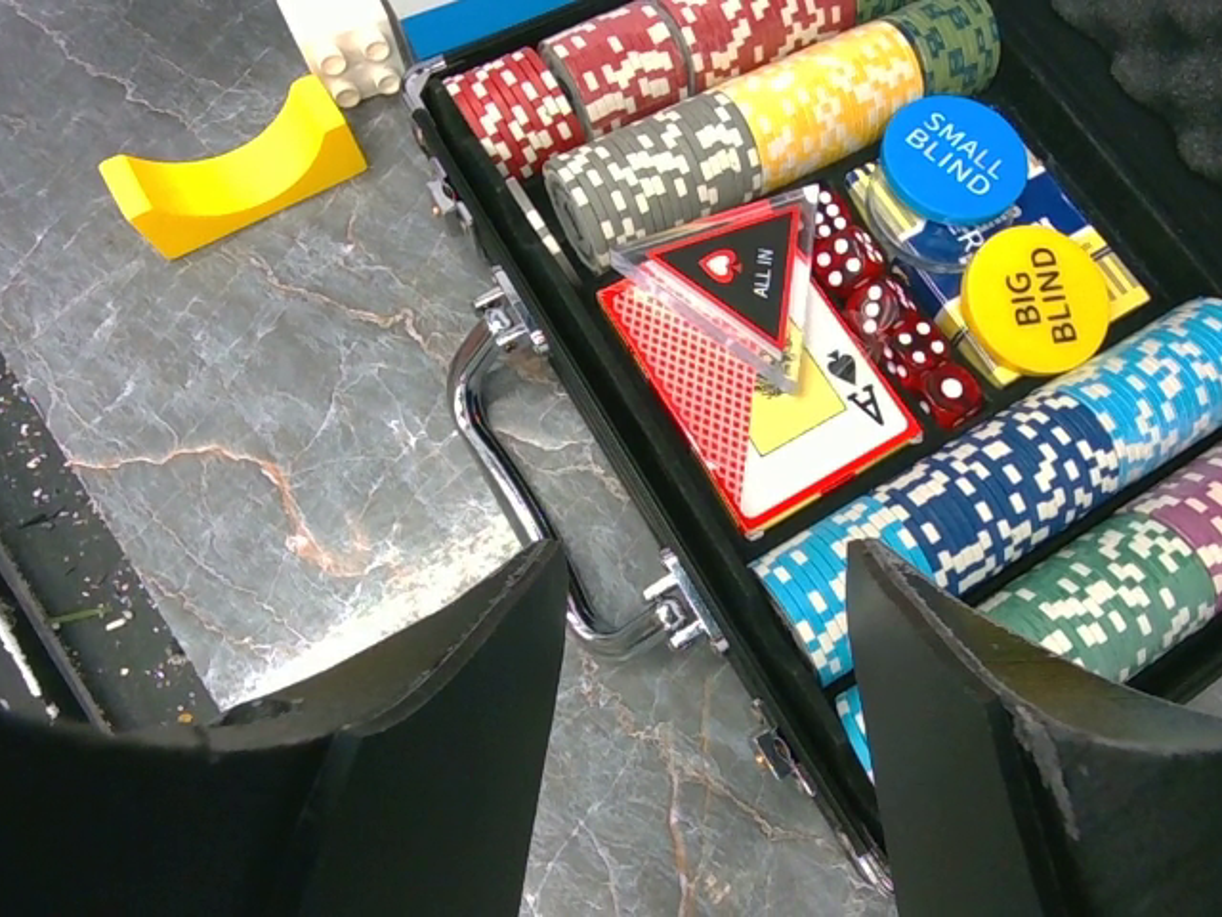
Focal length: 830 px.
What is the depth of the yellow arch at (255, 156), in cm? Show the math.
True size ≈ 7.5 cm
Endpoints: (125, 216), (344, 117)
Size in pixels = √((344 - 125)² + (216 - 117)²) = 240 px
Depth = focal length × true size / size in pixels = 830 × 7.5 / 240 = 25.9 cm
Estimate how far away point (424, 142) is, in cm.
27.3
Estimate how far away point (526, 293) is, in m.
0.250
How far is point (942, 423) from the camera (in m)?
0.261
